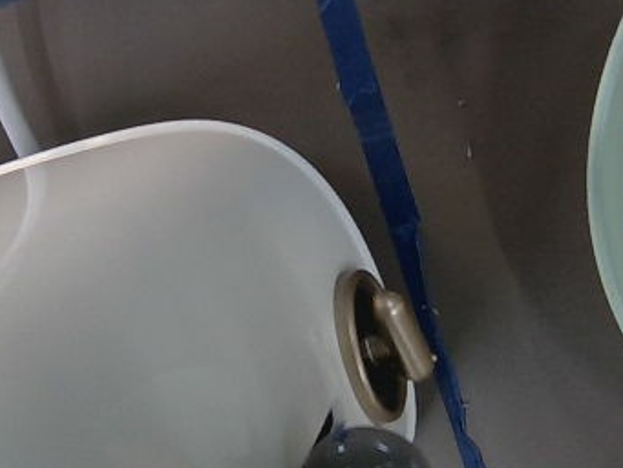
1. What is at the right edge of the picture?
It is part of a pale green object with a curved edge.
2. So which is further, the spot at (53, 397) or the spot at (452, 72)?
The spot at (452, 72)
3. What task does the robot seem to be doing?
Unclear, possibly reaching for a metal fitting
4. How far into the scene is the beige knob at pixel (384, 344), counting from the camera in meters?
About 0.209 meters
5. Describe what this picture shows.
A close view of a smooth, pale, rounded object with a bronze-coloured metal fitting on its edge, above a dark surface with blue tape and part of a pale green object.
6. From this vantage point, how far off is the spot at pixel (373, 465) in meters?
About 0.163 meters
